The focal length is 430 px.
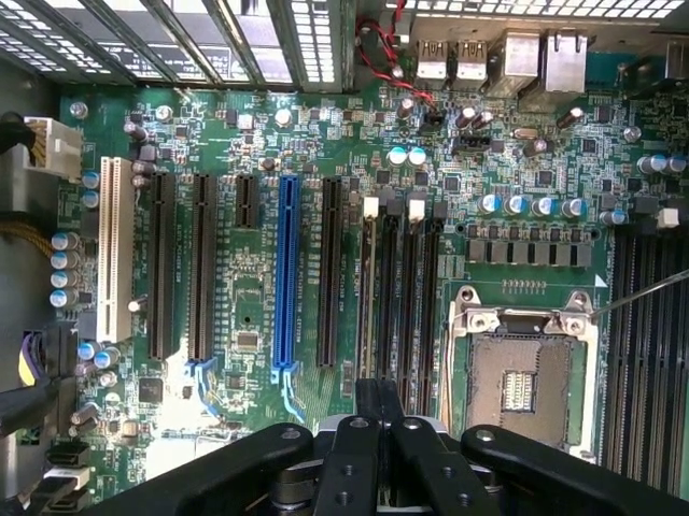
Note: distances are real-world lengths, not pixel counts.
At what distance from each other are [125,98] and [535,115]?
20.1 cm

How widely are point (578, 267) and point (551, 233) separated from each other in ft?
0.07

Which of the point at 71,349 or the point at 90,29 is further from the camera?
the point at 71,349

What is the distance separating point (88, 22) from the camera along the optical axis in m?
0.15

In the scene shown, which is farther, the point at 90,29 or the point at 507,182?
the point at 507,182

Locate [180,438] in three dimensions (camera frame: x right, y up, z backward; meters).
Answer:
(-0.082, -0.088, -0.211)

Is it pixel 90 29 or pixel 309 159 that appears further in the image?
pixel 309 159

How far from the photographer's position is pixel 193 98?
8.11 inches

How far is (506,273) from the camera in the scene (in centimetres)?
20.7

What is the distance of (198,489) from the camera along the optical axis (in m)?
0.08

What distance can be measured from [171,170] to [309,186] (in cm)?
6.8

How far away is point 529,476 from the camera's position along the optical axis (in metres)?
0.09

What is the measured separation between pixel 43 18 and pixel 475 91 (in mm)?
178

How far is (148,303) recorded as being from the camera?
0.656ft

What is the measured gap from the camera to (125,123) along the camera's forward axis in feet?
0.65

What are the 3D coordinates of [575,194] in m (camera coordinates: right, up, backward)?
(0.114, 0.034, -0.207)

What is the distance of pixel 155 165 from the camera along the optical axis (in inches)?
8.15

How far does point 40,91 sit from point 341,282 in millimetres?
170

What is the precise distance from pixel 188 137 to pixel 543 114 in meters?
0.17

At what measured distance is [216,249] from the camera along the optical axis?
0.21 metres

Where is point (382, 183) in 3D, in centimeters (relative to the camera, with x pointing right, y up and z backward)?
(1.9, 3.9, -20.7)
